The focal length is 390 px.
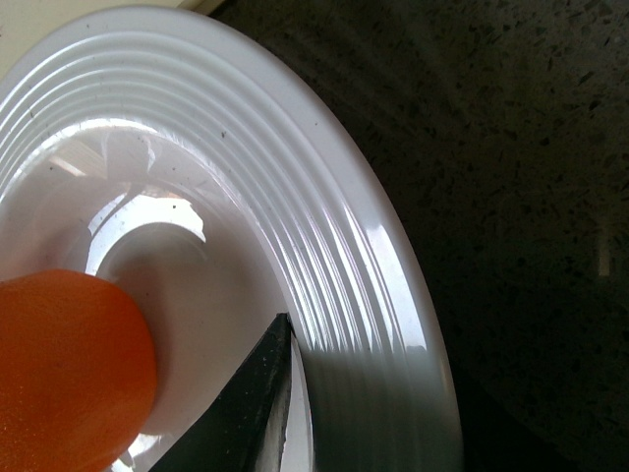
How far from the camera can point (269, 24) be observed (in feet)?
0.395

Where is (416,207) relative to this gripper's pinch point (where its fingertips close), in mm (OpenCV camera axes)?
(19, -31, 5)

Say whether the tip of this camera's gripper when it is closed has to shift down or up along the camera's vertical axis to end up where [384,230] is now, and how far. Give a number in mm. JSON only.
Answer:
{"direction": "up", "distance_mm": 24}

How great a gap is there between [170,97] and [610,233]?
10.6cm

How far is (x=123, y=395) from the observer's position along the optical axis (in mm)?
120

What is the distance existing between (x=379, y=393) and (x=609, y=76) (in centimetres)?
8.4

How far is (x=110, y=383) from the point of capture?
0.117 metres

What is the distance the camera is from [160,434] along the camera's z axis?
13.6cm

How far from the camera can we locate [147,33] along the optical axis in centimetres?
9.3

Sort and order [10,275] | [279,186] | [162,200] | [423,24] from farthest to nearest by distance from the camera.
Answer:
[10,275], [162,200], [423,24], [279,186]

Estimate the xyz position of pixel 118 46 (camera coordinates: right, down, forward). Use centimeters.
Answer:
(-5.0, -5.0, 9.9)

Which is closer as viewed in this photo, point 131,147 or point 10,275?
point 131,147

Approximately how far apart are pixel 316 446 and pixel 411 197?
6.6cm

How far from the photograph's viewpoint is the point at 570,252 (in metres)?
0.090

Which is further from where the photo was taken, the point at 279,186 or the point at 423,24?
the point at 423,24

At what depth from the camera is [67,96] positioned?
0.117 m

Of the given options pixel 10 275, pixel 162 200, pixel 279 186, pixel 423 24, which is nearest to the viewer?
pixel 279 186

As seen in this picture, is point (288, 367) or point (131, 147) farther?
point (131, 147)

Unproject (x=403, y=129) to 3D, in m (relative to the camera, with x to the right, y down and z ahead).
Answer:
(0.024, -0.030, 0.106)

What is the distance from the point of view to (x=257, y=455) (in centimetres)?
6.4

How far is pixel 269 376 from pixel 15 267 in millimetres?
135

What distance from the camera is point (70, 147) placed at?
0.416ft

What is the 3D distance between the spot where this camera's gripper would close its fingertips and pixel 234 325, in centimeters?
3.9

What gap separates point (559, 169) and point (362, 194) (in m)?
0.053

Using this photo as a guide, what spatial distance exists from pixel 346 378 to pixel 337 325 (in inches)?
0.42

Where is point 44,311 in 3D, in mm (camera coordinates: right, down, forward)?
(-79, 21, 114)

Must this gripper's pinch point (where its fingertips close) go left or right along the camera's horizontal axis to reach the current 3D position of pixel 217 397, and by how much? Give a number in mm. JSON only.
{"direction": "left", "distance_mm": 25}
